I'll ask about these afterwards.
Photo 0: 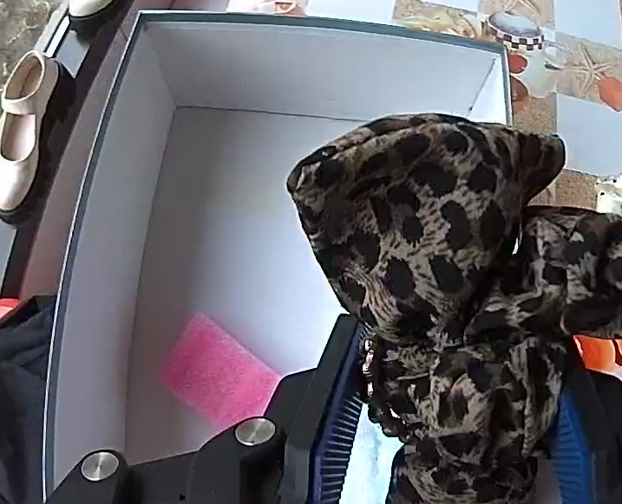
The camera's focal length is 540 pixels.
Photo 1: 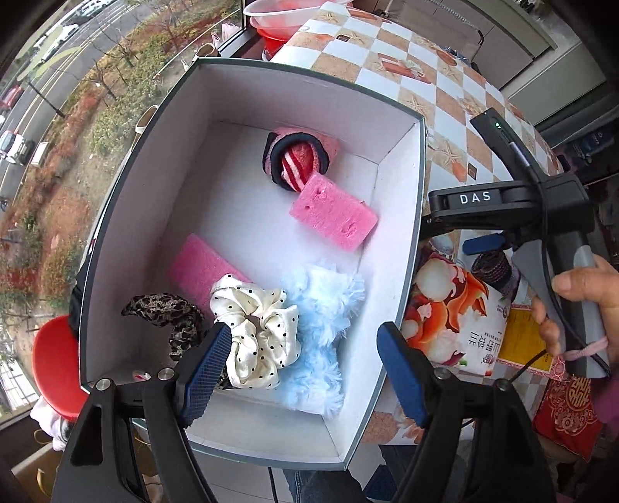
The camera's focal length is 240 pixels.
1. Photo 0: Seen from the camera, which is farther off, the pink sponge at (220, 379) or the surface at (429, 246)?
pink sponge at (220, 379)
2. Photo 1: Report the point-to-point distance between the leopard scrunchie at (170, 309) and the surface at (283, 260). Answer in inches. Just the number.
4.4
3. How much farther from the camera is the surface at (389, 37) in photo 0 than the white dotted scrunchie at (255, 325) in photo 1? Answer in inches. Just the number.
3.5
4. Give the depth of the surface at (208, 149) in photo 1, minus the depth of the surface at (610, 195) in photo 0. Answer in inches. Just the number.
-3.2
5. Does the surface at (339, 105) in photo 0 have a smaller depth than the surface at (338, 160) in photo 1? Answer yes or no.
no
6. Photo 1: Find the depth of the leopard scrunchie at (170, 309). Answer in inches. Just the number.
5.8
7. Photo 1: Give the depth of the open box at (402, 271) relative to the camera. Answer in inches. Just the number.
5.6
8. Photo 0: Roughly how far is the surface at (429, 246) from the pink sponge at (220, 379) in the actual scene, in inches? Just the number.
8.8
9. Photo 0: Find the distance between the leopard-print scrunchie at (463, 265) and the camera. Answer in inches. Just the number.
3.3
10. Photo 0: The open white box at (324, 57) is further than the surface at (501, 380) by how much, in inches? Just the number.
7.9
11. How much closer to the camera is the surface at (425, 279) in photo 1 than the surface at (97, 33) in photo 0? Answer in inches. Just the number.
25.1
